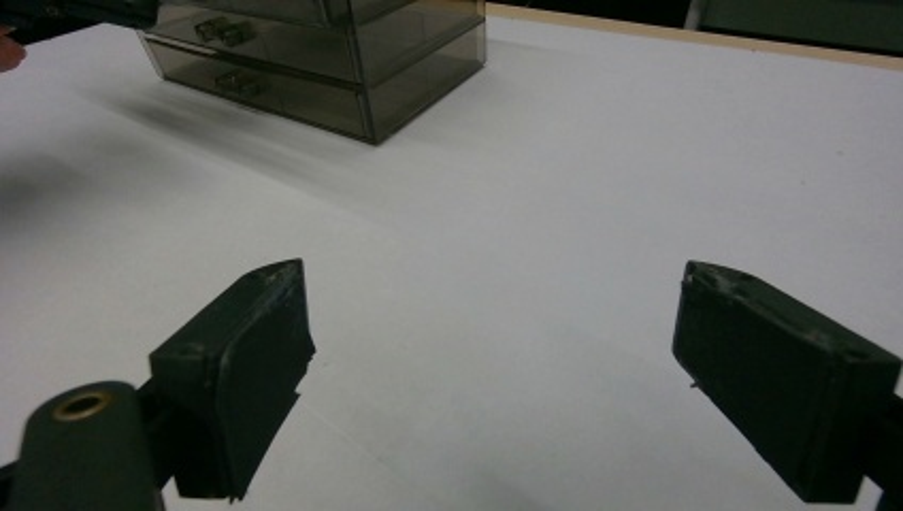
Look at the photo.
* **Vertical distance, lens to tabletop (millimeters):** 145
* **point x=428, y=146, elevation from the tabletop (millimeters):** 0
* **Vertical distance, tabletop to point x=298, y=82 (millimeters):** 30
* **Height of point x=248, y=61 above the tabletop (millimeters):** 36
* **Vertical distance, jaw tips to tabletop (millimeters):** 62
